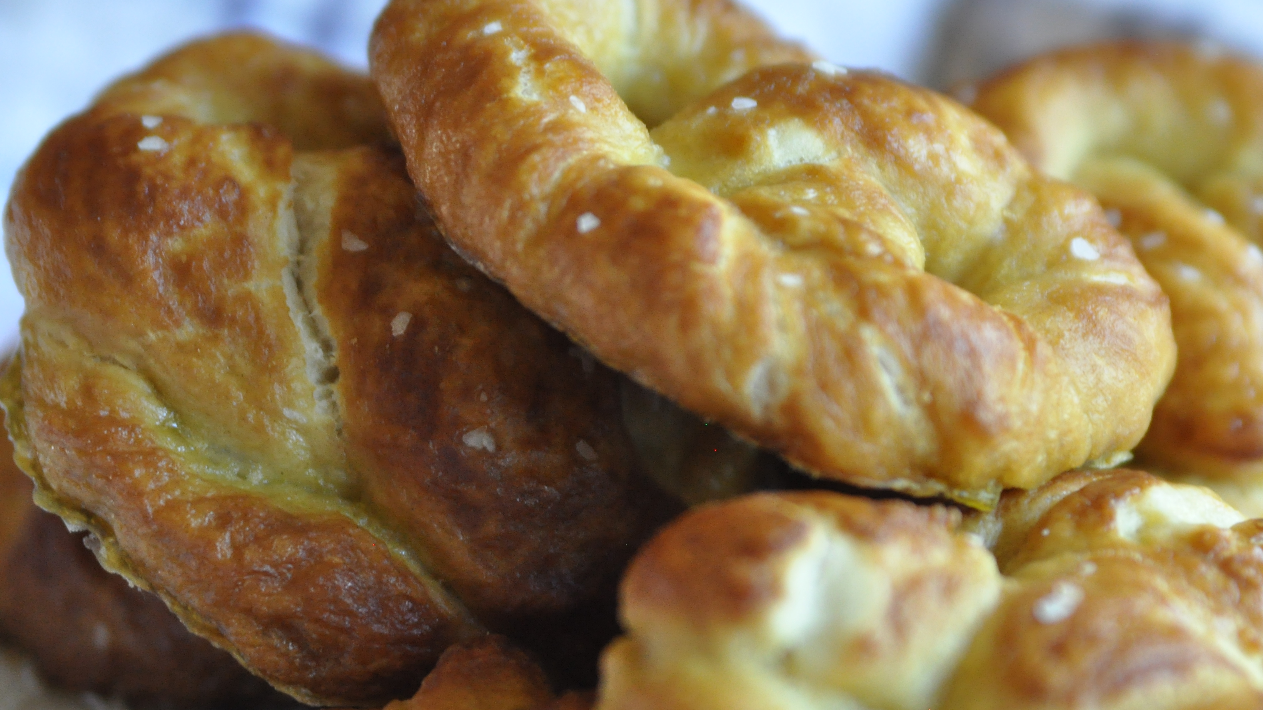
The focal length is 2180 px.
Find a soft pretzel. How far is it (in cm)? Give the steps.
Pixel: (768, 225)
Edge pixels: (385, 14), (1143, 430)
Apparent size = √((1143 − 385)² + (430 − 14)²) = 865 px
Real size ≈ 10.0 cm
Distance from the camera = focal length × real size ÷ apparent size = 2180 × 10.0 ÷ 865 = 25.2 cm
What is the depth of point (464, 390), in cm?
26.6
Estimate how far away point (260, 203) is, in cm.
27.1
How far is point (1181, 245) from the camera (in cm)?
30.9
